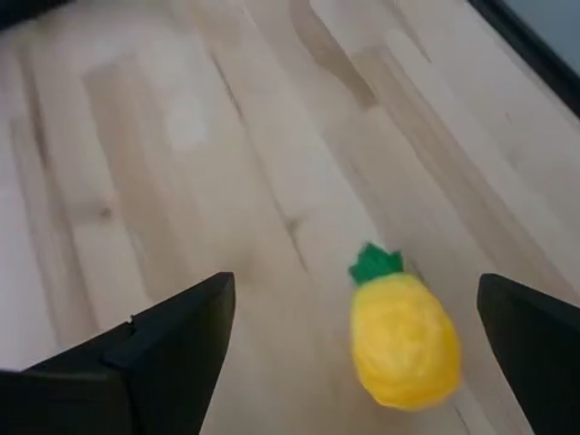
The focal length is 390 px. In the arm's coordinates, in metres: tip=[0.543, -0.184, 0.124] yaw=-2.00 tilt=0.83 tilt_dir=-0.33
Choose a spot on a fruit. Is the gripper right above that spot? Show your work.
Fruit: pixel (407, 342)
Where the gripper would land: (364, 333)
Gap right in the image ≈ 0.018 m
Gap up in the image ≈ -0.005 m
Image right, in the arm's axes = (cos(yaw), sin(yaw)) = (cos(-2.00), sin(-2.00)) = (-0.416, -0.909)
Image up, in the arm's axes = (-sin(yaw), cos(yaw)) = (0.909, -0.416)
Move = gap right * image right + gap up * image up = 0.018 * (-0.416, -0.909) + (-0.005) * (0.909, -0.416) = (-0.012, -0.014) m
Target = tip + move = (0.543, -0.184) + (-0.012, -0.014) = (0.531, -0.198) m
Length of the move = sqrt((-0.012)^2 + (-0.014)^2) = 0.018 m
Lined up (within 0.02 m)? 0.018 < 0.02, so yes
